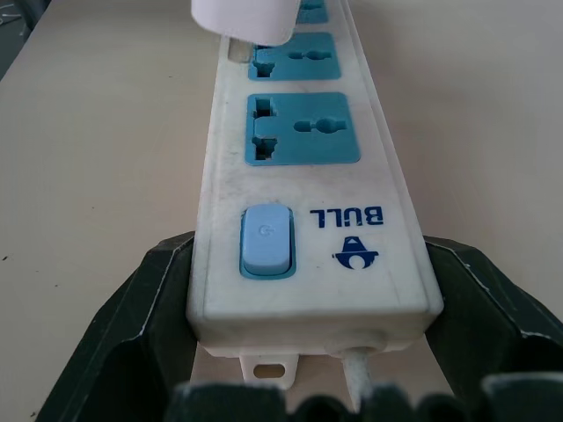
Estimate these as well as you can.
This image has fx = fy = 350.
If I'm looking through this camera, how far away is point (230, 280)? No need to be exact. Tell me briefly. It's 8 centimetres away.
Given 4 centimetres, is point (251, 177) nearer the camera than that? no
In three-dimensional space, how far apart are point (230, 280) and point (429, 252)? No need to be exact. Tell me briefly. I get 5 centimetres.
